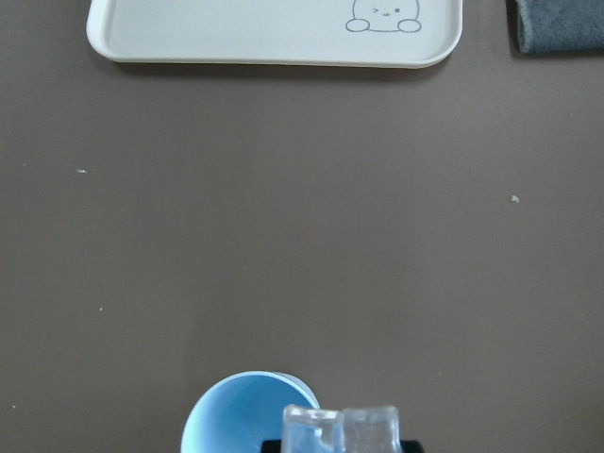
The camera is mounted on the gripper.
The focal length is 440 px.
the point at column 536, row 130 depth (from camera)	323 mm
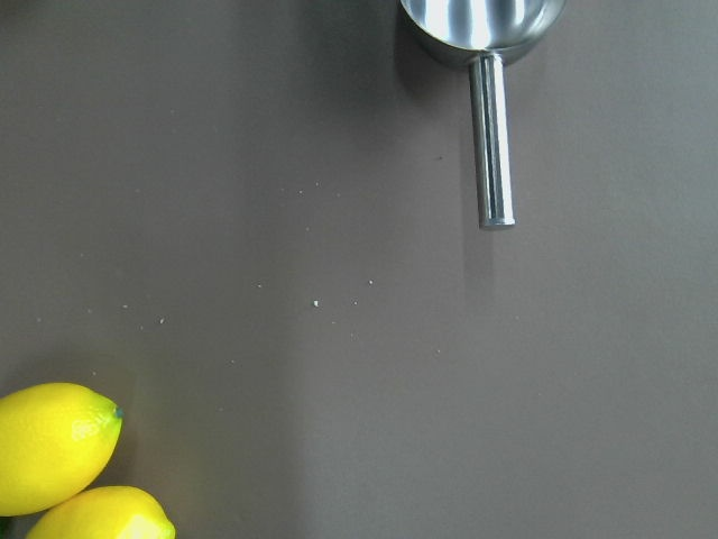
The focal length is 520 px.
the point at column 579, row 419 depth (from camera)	332 mm
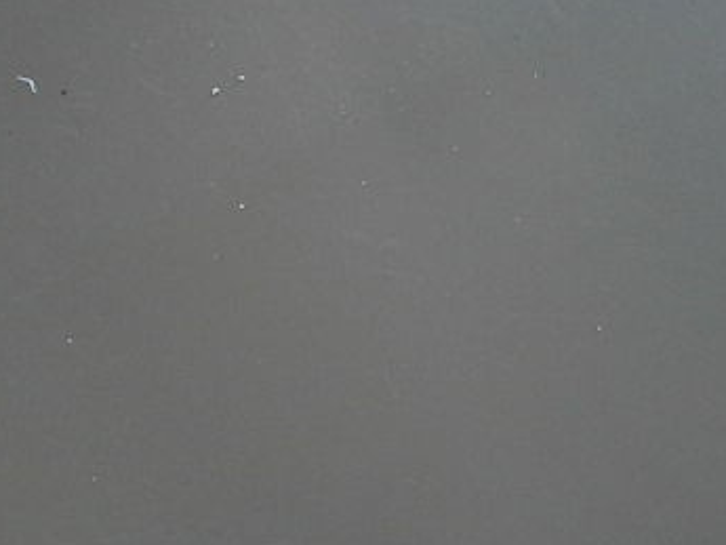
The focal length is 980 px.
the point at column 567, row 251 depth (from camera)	331 mm
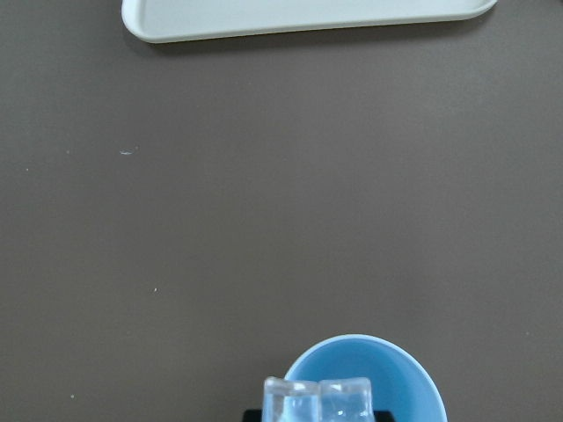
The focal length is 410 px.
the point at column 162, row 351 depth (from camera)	284 mm
